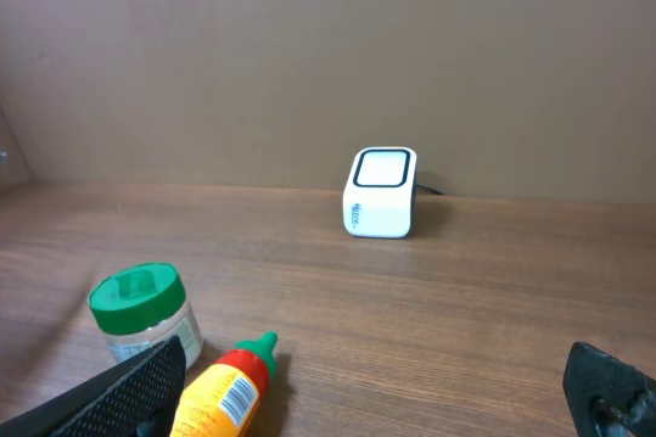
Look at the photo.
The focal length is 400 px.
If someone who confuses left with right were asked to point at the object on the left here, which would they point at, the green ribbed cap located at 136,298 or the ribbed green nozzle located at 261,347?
the ribbed green nozzle
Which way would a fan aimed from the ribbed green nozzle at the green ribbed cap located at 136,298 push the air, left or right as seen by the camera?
left
